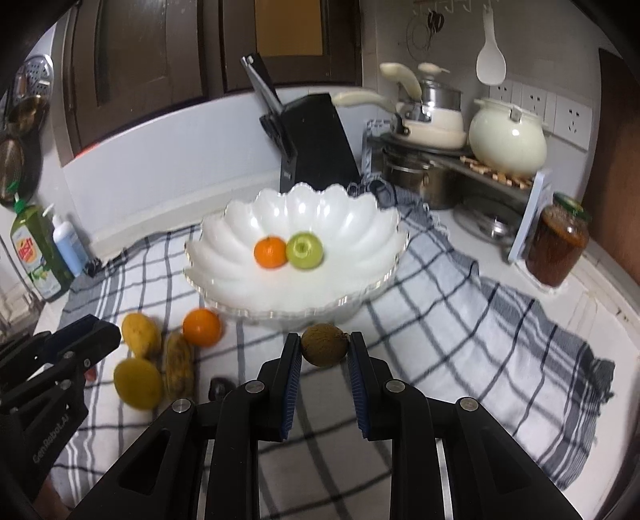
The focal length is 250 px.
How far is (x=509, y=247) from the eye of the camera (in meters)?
0.385

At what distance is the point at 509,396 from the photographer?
0.597 feet

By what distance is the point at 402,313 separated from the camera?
0.284m

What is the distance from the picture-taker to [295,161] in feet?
1.386

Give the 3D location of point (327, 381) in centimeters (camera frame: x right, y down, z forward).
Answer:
(0.4, 10.3, 22.3)

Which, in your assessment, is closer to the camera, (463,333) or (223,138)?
(463,333)

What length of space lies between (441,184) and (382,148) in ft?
0.512

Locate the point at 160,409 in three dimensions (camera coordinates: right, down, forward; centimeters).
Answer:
(-17.0, 14.1, 18.8)

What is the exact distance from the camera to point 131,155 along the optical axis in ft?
1.164

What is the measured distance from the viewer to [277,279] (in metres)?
0.327

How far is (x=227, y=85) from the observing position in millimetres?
408

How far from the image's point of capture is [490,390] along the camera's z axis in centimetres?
19.4

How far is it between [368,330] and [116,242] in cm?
57.4

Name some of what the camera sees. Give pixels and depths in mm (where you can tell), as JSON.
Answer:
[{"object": "brown kiwi", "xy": [324, 345], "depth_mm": 115}, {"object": "banana", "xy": [179, 366], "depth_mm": 207}, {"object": "white scalloped bowl", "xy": [343, 223], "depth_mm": 393}, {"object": "black knife block", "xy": [315, 144], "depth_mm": 414}, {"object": "jar", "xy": [557, 248]}, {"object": "dark fruit", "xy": [220, 387], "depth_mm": 197}]

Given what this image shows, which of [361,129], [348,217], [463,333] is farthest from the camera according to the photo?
[361,129]

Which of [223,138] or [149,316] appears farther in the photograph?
[223,138]

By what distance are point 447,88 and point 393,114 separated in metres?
0.134

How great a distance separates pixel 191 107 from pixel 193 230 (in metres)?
0.267
